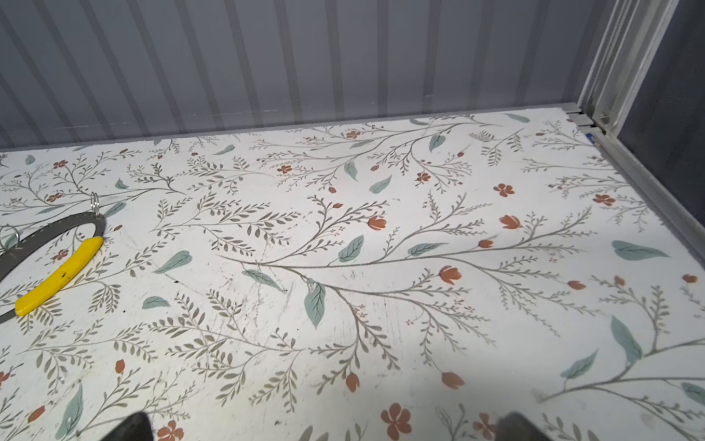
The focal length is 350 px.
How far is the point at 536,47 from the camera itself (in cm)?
42.2

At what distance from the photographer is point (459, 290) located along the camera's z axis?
9.76 inches

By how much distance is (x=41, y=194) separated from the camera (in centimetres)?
37.2

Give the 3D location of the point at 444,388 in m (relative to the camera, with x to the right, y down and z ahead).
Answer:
(0.052, 0.090, 0.201)

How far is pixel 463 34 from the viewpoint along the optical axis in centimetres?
41.2

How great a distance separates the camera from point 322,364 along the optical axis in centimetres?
21.4

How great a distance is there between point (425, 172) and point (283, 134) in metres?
0.184

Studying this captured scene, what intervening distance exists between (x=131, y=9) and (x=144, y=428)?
1.523ft

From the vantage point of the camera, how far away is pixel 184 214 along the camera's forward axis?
329 mm

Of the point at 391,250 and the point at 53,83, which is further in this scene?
the point at 53,83

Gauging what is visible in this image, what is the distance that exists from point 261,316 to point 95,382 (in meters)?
0.113

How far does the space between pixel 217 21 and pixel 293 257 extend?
11.54 inches

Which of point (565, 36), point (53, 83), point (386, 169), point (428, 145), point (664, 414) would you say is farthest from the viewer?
point (53, 83)

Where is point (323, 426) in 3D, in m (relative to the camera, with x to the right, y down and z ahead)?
(-0.017, 0.107, 0.188)

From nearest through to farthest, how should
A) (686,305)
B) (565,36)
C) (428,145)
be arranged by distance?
(686,305)
(428,145)
(565,36)

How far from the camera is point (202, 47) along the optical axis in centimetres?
41.9

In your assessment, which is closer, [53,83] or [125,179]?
[125,179]

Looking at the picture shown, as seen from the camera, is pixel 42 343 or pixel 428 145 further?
pixel 428 145

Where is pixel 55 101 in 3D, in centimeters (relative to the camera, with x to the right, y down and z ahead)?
(-41.5, -15.5, 46.2)

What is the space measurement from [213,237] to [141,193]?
4.77 inches

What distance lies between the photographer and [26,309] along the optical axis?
0.829 feet

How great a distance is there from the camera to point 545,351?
0.699ft

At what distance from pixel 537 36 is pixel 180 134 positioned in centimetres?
44.1
